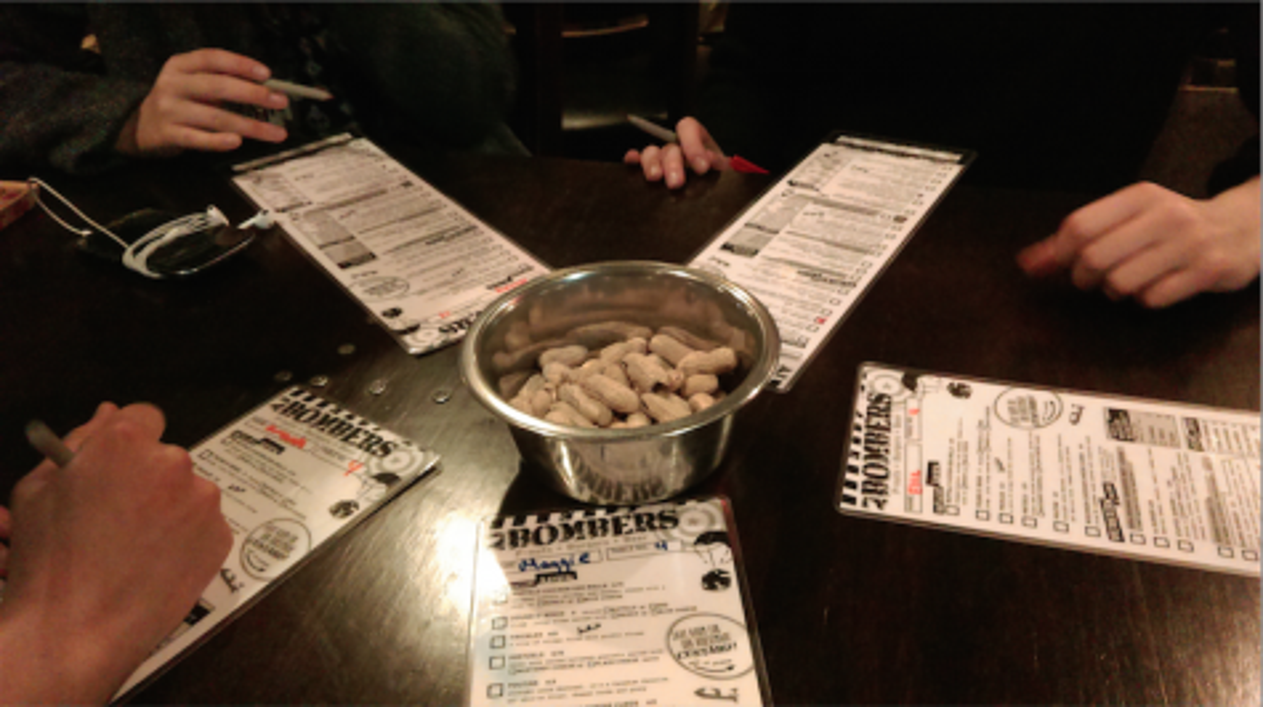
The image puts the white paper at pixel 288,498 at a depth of 389 millimeters.
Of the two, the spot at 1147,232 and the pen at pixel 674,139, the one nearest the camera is the spot at 1147,232.
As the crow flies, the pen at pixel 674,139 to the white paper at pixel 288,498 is 449 millimeters.
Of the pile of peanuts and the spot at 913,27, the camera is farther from the spot at 913,27.
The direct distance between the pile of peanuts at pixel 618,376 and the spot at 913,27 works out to 562 millimeters.
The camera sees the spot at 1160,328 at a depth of 489 millimeters.
